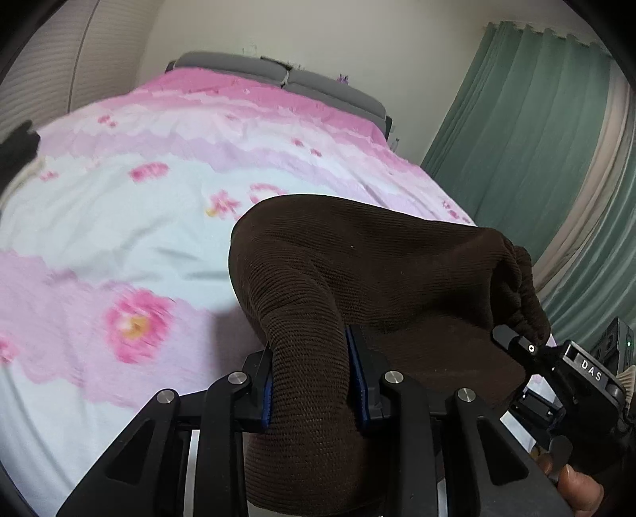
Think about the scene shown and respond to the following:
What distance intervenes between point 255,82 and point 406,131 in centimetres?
154.9

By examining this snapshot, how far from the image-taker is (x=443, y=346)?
0.143m

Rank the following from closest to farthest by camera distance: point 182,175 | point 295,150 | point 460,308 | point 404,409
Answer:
point 404,409 < point 460,308 < point 182,175 < point 295,150

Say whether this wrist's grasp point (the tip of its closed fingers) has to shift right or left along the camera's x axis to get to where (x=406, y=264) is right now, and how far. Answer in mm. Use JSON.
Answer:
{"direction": "right", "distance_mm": 62}

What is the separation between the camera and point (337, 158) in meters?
0.633

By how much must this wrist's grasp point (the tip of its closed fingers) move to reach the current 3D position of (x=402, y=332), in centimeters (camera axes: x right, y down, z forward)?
(5.6, 0.5, 1.5)

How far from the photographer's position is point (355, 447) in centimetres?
6.5

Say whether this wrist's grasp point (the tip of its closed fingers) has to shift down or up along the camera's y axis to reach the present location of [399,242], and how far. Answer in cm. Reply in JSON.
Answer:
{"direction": "up", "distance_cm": 5.4}

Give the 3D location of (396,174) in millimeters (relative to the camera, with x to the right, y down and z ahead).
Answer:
(290, -339, 790)

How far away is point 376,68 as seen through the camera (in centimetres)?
158.6

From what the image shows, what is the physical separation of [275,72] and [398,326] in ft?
6.595

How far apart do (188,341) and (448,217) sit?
0.738 m

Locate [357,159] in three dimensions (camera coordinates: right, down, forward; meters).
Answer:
(0.137, -0.355, 0.723)

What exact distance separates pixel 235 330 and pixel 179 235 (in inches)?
5.37

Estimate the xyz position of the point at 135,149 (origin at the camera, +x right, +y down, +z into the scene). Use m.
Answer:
(-0.356, -0.238, 0.343)

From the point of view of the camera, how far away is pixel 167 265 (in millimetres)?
233

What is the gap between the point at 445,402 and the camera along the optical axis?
66mm

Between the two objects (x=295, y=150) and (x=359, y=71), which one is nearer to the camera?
(x=295, y=150)

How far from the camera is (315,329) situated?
94 mm

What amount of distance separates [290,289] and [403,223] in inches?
3.86

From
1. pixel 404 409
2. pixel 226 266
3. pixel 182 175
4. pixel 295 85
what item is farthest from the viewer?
pixel 295 85

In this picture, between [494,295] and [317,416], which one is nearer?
[317,416]

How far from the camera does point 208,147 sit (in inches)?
16.82

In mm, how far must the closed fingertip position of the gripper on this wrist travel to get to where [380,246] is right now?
72

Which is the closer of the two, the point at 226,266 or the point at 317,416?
the point at 317,416

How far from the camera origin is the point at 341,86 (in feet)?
5.178
